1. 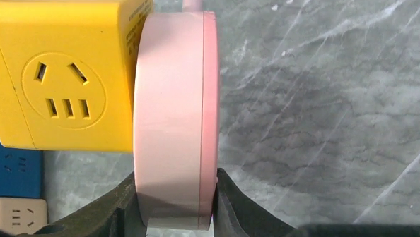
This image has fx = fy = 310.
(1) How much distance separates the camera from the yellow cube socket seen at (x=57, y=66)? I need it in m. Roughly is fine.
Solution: 0.10 m.
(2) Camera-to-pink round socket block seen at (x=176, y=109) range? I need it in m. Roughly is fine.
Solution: 0.10 m.
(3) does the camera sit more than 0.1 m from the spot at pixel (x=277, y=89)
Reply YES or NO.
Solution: YES.
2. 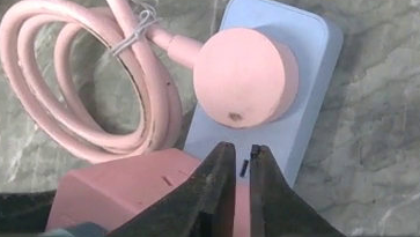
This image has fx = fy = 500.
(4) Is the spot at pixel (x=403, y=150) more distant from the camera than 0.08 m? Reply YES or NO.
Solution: YES.
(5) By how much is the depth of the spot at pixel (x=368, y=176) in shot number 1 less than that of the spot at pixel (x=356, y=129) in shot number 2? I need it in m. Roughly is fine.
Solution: 0.03 m.
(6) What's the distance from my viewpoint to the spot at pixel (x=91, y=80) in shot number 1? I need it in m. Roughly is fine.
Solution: 0.10 m.
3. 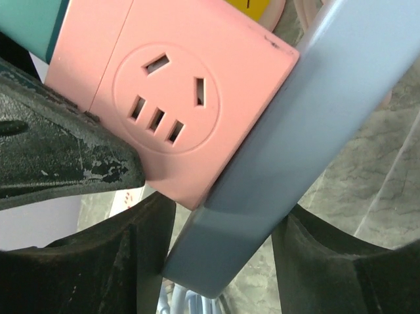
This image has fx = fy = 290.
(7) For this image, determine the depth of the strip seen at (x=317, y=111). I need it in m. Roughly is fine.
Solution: 0.08 m.
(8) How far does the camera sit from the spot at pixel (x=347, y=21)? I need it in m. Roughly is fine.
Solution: 0.07 m.
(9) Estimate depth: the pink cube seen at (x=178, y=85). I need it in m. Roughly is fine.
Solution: 0.08 m.
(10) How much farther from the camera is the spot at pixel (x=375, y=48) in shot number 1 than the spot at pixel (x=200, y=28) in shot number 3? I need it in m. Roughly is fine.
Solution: 0.11 m.
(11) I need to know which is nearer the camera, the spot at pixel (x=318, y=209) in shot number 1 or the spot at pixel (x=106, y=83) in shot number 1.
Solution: The spot at pixel (x=106, y=83) in shot number 1.
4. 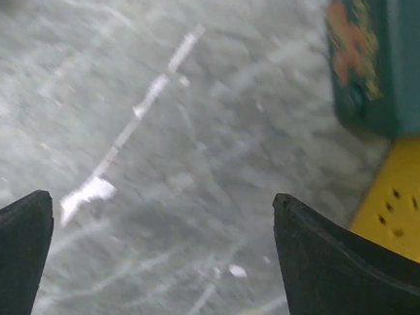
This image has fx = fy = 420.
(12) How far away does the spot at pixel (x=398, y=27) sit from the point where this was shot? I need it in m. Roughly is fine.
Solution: 0.14 m.
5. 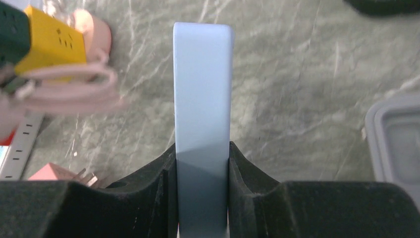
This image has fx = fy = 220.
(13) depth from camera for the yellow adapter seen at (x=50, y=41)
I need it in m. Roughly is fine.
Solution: 0.24 m.
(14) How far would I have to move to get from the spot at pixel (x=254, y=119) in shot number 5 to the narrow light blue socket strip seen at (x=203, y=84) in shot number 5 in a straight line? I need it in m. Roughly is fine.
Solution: 0.10 m.
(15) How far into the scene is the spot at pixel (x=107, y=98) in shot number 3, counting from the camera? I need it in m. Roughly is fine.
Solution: 0.08 m.
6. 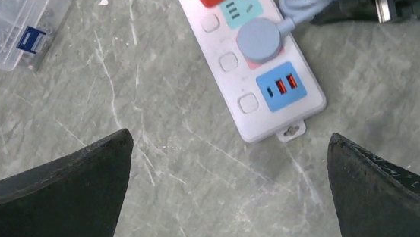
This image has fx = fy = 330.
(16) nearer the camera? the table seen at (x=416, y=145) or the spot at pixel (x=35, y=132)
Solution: The table seen at (x=416, y=145).
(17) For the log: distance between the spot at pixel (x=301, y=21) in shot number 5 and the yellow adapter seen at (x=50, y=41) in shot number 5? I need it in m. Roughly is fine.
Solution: 0.27 m.
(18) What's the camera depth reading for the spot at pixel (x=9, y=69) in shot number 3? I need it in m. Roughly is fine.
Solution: 0.08 m.
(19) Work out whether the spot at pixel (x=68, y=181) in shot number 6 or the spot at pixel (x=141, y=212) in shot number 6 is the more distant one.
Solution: The spot at pixel (x=141, y=212) in shot number 6.
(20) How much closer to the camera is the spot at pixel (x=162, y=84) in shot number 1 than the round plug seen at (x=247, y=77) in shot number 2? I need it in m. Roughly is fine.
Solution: 0.07 m.
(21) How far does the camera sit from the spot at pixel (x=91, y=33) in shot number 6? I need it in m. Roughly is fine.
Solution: 0.38 m.
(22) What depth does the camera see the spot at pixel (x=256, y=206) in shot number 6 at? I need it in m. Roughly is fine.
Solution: 0.30 m.
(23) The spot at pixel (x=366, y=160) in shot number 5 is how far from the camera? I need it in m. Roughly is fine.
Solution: 0.15 m.
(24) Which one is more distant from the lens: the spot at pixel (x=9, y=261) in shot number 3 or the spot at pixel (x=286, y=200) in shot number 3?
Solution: The spot at pixel (x=286, y=200) in shot number 3.
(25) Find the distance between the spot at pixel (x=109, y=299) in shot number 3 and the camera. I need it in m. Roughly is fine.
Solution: 0.07 m.
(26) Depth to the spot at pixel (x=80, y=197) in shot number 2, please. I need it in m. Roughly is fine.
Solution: 0.16 m.
